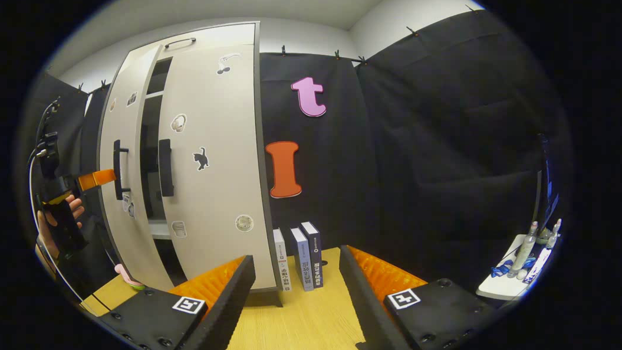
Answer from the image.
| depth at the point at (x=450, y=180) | 73.5 centimeters |
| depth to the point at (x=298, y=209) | 103.8 centimeters |
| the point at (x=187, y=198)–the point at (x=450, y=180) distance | 104.4 centimeters |
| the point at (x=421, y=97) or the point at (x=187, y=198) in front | the point at (x=187, y=198) |
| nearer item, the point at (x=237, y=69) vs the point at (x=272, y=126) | the point at (x=237, y=69) |
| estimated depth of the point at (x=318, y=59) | 109.3 centimeters |
